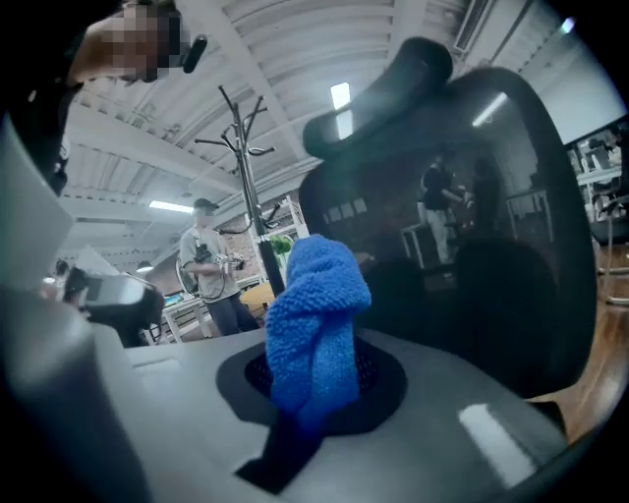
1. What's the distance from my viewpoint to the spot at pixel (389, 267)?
Roughly 20.6 centimeters.
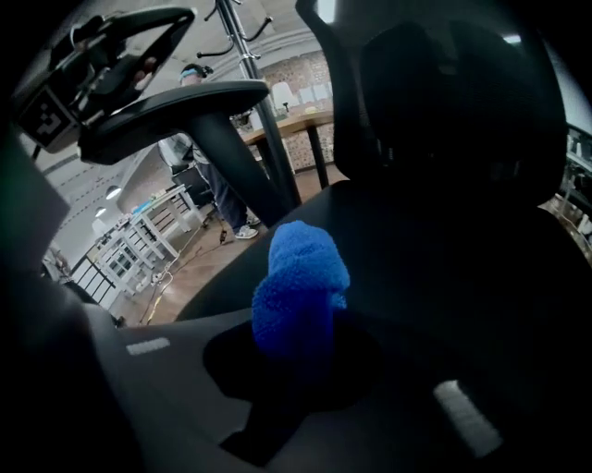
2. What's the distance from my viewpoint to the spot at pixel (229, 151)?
Roughly 16.0 centimeters.
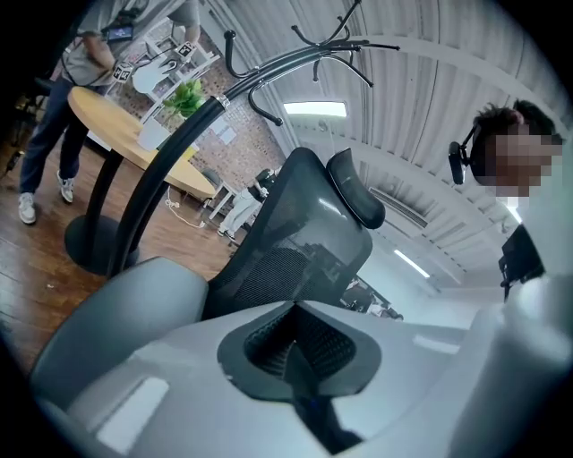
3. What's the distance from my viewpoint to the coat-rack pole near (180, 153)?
Roughly 22.8 centimeters.
